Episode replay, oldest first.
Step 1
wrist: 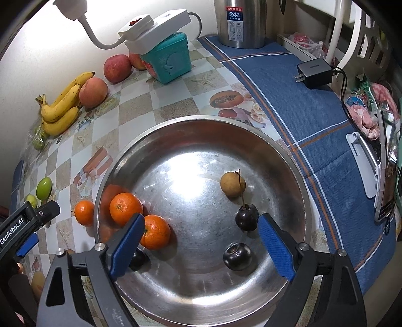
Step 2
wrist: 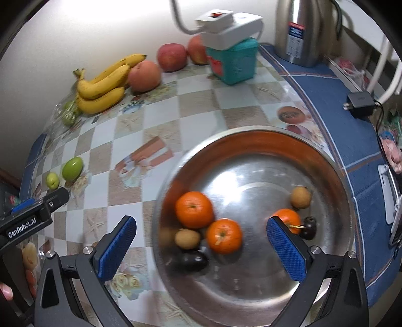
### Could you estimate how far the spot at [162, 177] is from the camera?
203 mm.

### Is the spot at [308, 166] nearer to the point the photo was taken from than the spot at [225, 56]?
Yes.

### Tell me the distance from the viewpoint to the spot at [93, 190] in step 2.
220 mm.

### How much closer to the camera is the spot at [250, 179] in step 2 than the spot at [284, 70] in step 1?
47 mm.

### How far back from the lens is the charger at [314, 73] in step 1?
172 mm.

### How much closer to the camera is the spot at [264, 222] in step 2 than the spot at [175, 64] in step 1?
61 mm.

